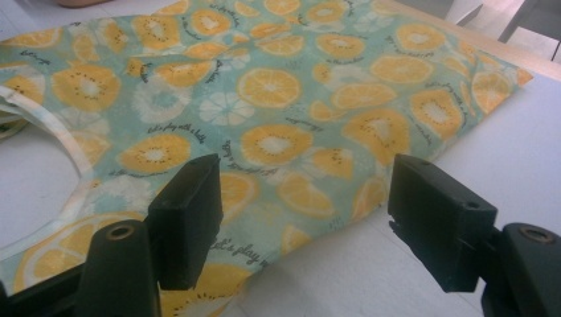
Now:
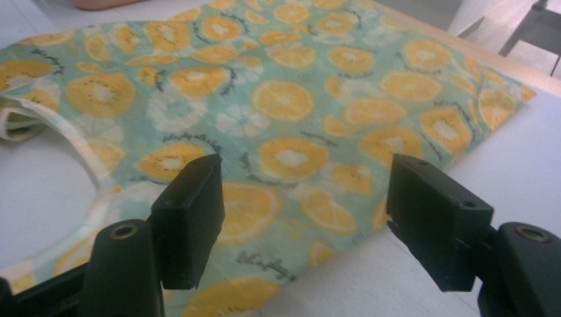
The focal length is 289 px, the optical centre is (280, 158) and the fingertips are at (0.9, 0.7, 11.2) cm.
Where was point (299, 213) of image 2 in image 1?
[275, 198]
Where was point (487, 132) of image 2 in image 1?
[481, 116]
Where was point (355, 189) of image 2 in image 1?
[335, 172]
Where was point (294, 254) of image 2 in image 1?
[266, 238]
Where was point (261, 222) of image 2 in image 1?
[234, 208]
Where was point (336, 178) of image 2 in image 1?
[317, 162]
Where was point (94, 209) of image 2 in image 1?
[69, 204]
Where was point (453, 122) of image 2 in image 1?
[444, 104]
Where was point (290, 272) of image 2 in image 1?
[261, 257]
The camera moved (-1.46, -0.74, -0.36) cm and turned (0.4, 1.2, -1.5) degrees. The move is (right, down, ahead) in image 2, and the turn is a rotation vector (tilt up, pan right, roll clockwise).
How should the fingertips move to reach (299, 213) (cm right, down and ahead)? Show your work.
Same point in image 1: (275, 198)
Lens distortion: small
Corrected for the turn = (275, 198) rotated by (-0.4, -1.2, 1.5) degrees = (268, 200)
Disparity in x = 268 - 299 = -31 px
Pixels from centre = 268 - 280 = -12 px
Depth = (focal length * move right - pixels from centre * move ahead) / disparity = (289 * (-1.46) - (-12) * (-0.36)) / (-31) = (-421.94 - 4.32) / (-31) = -426.26 / (-31) = 13.8 cm
Right of the camera = (x - centre x) * depth / focal length = (299 - 280) * 13.8 / 289 = 0.9 cm
Down from the camera = (y - centre y) * depth / focal length = (213 - 158) * 13.8 / 289 = 2.6 cm
From the fingertips = (right, down, depth) - fingertips = (0.9, 2.6, 13.8) - (0.9, 0.7, 11.2) = (0.0, 1.9, 2.6) cm
Would the fingertips close on that exact spot? no
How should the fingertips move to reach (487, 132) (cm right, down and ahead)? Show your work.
Same point in image 1: (481, 116)
Lens distortion: small
Corrected for the turn = (481, 116) rotated by (-0.4, -1.2, 1.5) degrees = (473, 124)
Disparity in x = 473 - 487 = -14 px
Pixels from centre = 473 - 280 = 193 px
Depth = (focal length * move right - pixels from centre * move ahead) / disparity = (289 * (-1.46) - 193 * (-0.36)) / (-14) = (-421.94 - (-69.48)) / (-14) = -352.46 / (-14) = 25.2 cm
Right of the camera ~ 18.3 cm
Down from the camera ~ -2.2 cm
From the fingertips = (right, down, depth) - fingertips = (18.3, -2.2, 25.2) - (0.9, 0.7, 11.2) = (17.4, -2.9, 14.0) cm
Would the fingertips close on that exact spot? no
